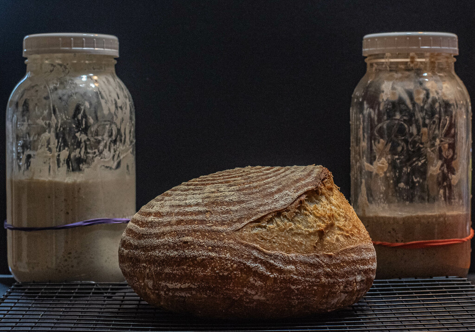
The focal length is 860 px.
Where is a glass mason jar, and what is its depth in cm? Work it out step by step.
Position in the image: (68, 159)
Edge pixels: (63, 278), (74, 34)
Apparent size = √((74 − 63)² + (278 − 34)²) = 244 px
Physical size ≈ 23.2 cm
Depth = focal length × physical size / apparent size = 860 × 23.2 / 244 = 81.8 cm
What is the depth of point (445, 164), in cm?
81.5
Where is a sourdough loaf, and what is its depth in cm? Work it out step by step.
Position in the image: (250, 245)
Edge pixels: (118, 251), (369, 243)
Apparent size = √((369 − 118)² + (251 − 243)²) = 251 px
Physical size ≈ 20.2 cm
Depth = focal length × physical size / apparent size = 860 × 20.2 / 251 = 69.2 cm
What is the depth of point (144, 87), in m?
0.898
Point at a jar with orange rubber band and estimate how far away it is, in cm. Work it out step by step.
Position in the image: (413, 156)
Edge pixels: (406, 32), (420, 275)
Apparent size = √((420 − 406)² + (275 − 32)²) = 243 px
Physical size ≈ 23.1 cm
Depth = focal length × physical size / apparent size = 860 × 23.1 / 243 = 81.8 cm
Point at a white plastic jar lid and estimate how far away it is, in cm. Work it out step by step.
Position in the image: (71, 43)
Edge pixels: (23, 43), (118, 44)
Apparent size = √((118 − 23)² + (44 − 43)²) = 95 px
Physical size ≈ 9.0 cm
Depth = focal length × physical size / apparent size = 860 × 9.0 / 95 = 81.5 cm
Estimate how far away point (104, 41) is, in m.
0.818
